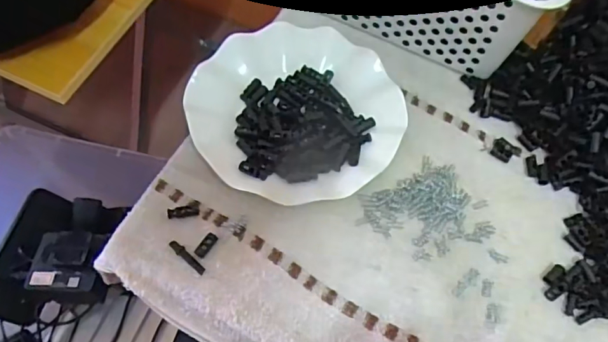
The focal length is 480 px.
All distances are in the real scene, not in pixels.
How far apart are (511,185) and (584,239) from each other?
71 mm

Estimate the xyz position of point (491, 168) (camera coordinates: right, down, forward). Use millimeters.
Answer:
(168, -2, 430)

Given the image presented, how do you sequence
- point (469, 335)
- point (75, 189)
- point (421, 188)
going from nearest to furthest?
point (469, 335) → point (421, 188) → point (75, 189)

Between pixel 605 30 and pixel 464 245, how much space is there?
22.7cm

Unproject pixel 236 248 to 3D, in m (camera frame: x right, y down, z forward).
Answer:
(-0.053, 0.061, 0.379)

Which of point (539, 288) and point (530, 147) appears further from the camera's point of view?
point (530, 147)

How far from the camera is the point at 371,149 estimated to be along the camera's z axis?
1.354 ft

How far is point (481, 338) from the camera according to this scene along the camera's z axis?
36.1cm

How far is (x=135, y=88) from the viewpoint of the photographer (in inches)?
31.71

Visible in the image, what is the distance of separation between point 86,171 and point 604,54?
658mm

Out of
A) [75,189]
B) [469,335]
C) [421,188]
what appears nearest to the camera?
[469,335]

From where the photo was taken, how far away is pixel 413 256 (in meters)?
0.388

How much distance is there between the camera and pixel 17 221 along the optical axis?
618 millimetres

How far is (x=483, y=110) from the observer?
0.459 metres

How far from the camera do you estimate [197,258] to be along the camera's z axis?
370 mm

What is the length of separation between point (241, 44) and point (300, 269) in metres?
0.215

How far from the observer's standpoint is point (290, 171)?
39.3cm

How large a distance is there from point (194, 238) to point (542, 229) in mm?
288

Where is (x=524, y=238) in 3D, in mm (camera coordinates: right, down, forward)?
(184, 57, 403)

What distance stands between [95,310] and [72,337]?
4.1 centimetres

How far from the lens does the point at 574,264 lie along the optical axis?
0.390 metres

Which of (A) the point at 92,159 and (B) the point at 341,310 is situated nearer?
(B) the point at 341,310
